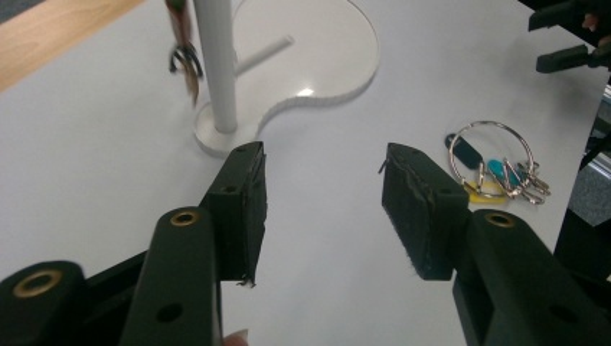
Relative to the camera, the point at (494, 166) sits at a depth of 336 millimetres.
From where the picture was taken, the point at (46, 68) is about 288 millimetres away.
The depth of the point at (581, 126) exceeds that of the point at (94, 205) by 140 millimetres.
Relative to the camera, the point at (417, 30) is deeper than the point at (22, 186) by 151 millimetres.
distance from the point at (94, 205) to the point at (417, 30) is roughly 404 millimetres
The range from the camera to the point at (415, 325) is 263 millimetres.
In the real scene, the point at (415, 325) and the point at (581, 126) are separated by 341 millimetres, point to point.
